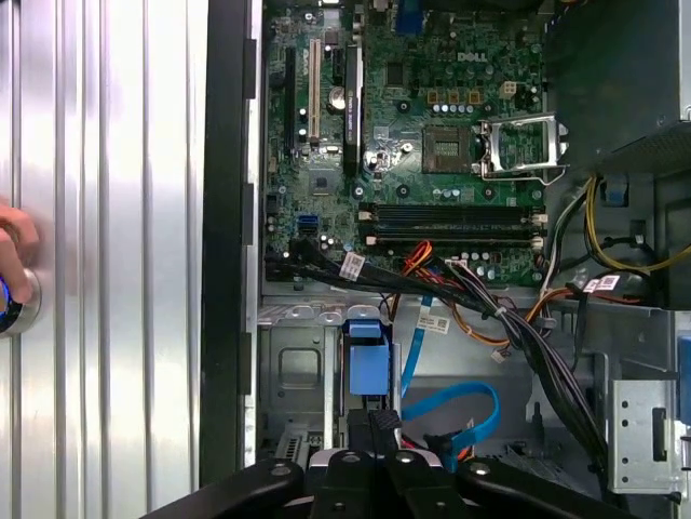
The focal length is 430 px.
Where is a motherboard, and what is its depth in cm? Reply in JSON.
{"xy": [375, 103], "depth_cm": 38.0}
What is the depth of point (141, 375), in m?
0.387
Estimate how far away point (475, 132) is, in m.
0.379
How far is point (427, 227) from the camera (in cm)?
36.7
